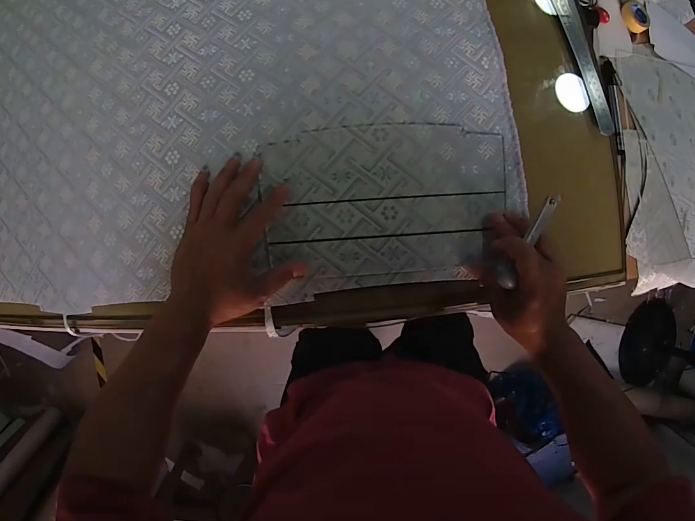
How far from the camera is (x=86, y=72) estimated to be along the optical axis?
1.264 feet

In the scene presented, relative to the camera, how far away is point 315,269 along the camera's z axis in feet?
1.330

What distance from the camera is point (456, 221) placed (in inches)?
15.97

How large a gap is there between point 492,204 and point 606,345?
1.389 metres

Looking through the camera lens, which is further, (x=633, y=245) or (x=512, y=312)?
(x=633, y=245)

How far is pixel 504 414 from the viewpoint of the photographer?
122.3cm

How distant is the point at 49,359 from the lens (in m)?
1.170

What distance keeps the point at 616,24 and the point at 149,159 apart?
2.219ft

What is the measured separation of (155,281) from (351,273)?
0.221 metres

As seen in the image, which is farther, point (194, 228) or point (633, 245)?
point (633, 245)

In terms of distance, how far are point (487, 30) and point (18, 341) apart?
1.630 meters

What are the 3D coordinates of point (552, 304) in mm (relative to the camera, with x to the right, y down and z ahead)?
(199, 46, 344)

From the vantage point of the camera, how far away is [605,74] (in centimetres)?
41.4

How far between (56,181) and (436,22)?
517 millimetres

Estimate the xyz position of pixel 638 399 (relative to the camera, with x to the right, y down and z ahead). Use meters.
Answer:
(1.231, 0.618, 1.253)

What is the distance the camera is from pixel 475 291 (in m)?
0.411

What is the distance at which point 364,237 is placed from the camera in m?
0.405

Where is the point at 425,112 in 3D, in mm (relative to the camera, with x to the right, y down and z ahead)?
(85, -161, 400)

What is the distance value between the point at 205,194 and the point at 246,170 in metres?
0.050

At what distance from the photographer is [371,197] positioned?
40.2 cm
